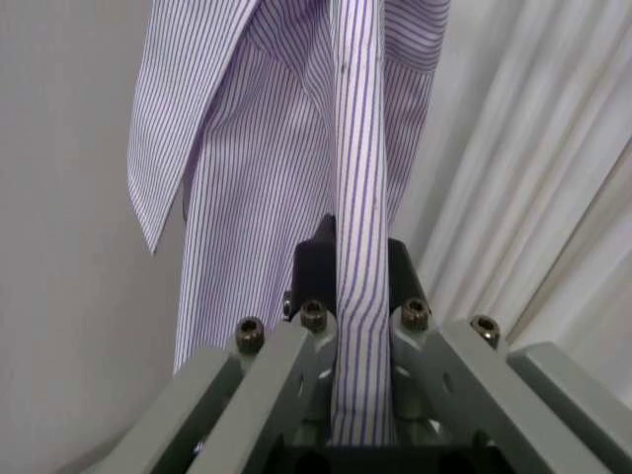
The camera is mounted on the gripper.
1. In this photo, does point x=547, y=334 lie less than 90cm from the point the shot was taken from? Answer yes or no.
Yes.
